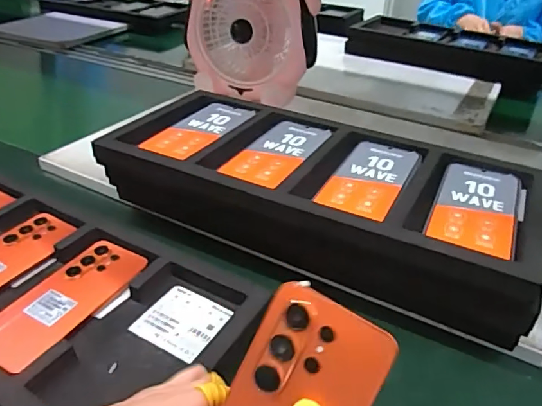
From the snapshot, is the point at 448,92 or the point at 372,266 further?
the point at 448,92

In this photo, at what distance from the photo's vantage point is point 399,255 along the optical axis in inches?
16.83

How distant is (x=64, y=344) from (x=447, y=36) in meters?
1.215

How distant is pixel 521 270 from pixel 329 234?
0.542 feet

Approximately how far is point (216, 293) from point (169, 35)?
116.0 cm

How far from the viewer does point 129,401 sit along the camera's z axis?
1.056ft

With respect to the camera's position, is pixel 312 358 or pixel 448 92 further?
pixel 448 92

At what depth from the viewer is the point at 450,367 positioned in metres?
0.445

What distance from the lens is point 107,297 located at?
0.487 metres

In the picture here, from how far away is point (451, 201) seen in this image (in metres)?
0.496

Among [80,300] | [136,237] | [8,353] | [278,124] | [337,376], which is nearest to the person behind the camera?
[337,376]

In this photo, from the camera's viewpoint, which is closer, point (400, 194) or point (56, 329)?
point (56, 329)

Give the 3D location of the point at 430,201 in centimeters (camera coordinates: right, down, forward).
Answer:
(16.4, -0.2, 48.7)

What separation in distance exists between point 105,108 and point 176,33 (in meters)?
0.428

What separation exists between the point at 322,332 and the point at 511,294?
0.663 feet

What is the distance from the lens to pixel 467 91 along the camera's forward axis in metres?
1.081

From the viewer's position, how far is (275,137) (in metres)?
0.609

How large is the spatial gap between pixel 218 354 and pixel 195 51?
66.2 cm

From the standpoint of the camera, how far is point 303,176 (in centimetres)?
51.4

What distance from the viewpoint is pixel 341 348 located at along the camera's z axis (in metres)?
0.275

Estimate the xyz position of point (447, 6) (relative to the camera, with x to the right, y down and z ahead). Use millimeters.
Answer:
(595, -663, 1601)

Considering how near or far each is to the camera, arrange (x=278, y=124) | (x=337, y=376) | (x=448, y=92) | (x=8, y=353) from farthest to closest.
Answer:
(x=448, y=92), (x=278, y=124), (x=8, y=353), (x=337, y=376)

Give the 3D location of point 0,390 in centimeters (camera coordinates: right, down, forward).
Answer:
(-21.9, 15.2, 38.4)
